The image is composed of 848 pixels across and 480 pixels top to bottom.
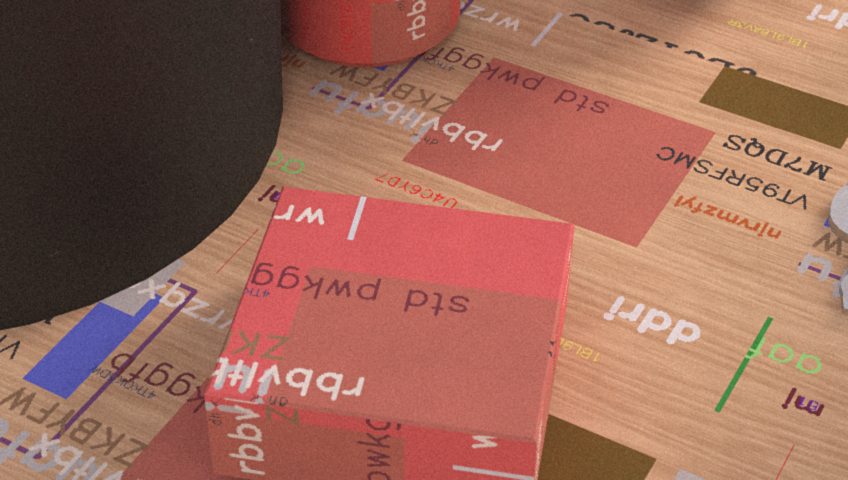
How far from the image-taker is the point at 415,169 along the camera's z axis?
1.612 feet

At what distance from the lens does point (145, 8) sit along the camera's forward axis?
401 mm

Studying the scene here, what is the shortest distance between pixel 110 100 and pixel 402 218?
8.0cm

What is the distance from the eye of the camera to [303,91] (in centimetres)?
51.8

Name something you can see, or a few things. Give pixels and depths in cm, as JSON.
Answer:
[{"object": "box", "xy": [391, 344], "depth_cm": 39.7}]

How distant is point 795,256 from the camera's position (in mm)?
465

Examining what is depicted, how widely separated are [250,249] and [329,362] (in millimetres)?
81

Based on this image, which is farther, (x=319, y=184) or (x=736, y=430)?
(x=319, y=184)

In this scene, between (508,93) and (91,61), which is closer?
(91,61)

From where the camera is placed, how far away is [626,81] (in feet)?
1.718

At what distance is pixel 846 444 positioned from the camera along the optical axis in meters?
0.415

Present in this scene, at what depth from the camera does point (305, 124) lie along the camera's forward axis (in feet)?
1.661

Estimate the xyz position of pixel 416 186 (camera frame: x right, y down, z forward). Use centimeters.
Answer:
(-0.2, -1.6, 48.6)

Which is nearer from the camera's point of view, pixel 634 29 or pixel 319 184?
pixel 319 184

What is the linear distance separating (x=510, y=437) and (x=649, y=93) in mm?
176

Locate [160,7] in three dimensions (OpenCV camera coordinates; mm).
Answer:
(-64, -57, 405)

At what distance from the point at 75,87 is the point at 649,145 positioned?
18.2 cm

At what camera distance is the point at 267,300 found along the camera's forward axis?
40.8 centimetres
